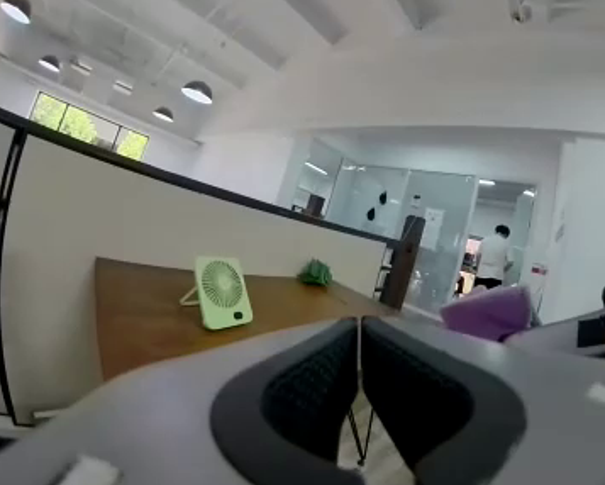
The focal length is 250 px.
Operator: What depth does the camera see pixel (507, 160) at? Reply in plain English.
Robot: The distance between the lens and pixel (507, 160) is 2.92 meters.
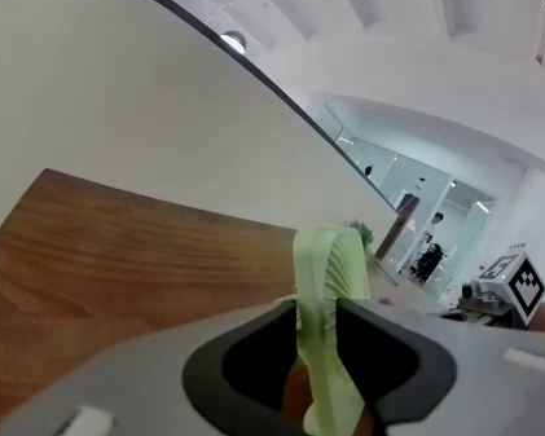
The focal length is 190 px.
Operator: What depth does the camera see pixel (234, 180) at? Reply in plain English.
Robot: The distance between the lens and pixel (234, 180) is 0.38 meters.
